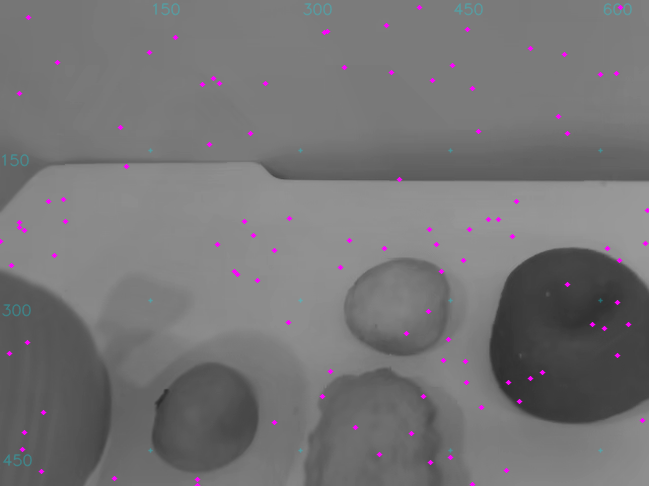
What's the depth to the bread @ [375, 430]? 298 millimeters
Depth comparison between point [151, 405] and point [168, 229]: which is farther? point [168, 229]
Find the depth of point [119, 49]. 551 millimeters
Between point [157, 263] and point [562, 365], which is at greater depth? point [157, 263]
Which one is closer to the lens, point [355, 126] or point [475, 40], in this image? point [475, 40]
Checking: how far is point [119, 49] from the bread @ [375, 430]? 421 millimeters
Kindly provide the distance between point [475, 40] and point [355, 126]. 138 millimeters
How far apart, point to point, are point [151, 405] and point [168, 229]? 195 millimeters
